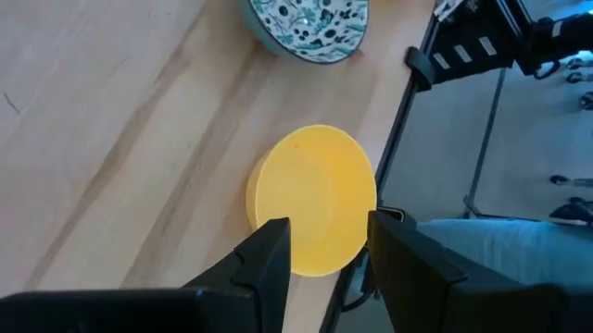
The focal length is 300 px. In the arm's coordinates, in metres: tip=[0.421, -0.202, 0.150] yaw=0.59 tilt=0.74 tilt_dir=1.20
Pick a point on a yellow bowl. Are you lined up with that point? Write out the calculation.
Yellow bowl: pixel (311, 188)
Spot straight below the gripper: (197, 202)
Gap right in the image ≈ 0.101 m
Gap up in the image ≈ 0.011 m
Image right, in the arm's axes = (cos(yaw), sin(yaw)) = (cos(0.59), sin(0.59)) = (0.831, 0.556)
Image up, in the arm's axes = (-sin(yaw), cos(yaw)) = (-0.556, 0.831)
Move = gap right · image right + gap up · image up = 0.101 · (0.831, 0.556) + 0.011 · (-0.556, 0.831) = (0.078, 0.065) m
New position = tip + move = (0.421, -0.202) + (0.078, 0.065) = (0.499, -0.137) m
Length of the move = √(0.078² + 0.065²) = 0.102 m
Lined up (within 0.02 m)? 0.102 ≥ 0.02, so no
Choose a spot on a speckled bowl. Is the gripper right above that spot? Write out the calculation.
Speckled bowl: pixel (309, 30)
Spot straight below the gripper: (197, 202)
Gap right in the image ≈ 0.092 m
Gap up in the image ≈ 0.154 m
Image right, in the arm's axes = (cos(yaw), sin(yaw)) = (cos(0.59), sin(0.59)) = (0.831, 0.556)
Image up, in the arm's axes = (-sin(yaw), cos(yaw)) = (-0.556, 0.831)
Move = gap right · image right + gap up · image up = 0.092 · (0.831, 0.556) + 0.154 · (-0.556, 0.831) = (-0.009, 0.179) m
New position = tip + move = (0.421, -0.202) + (-0.009, 0.179) = (0.412, -0.023) m
Length of the move = √((-0.009)² + 0.179²) = 0.179 m
Lined up (within 0.02 m)? 0.179 ≥ 0.02, so no
